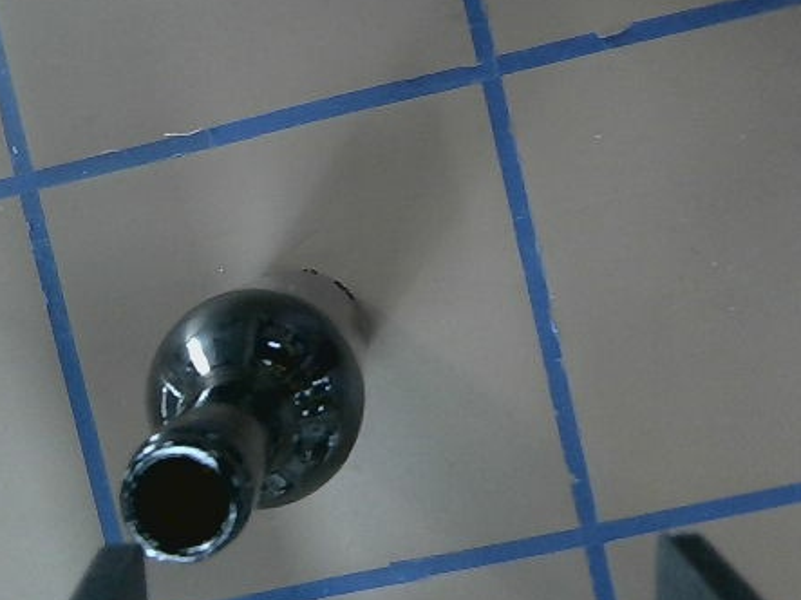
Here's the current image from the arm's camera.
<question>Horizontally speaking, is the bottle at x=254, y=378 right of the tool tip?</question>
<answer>nope</answer>
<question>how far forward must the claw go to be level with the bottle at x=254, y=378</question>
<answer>The bottle at x=254, y=378: 0.092 meters.</answer>
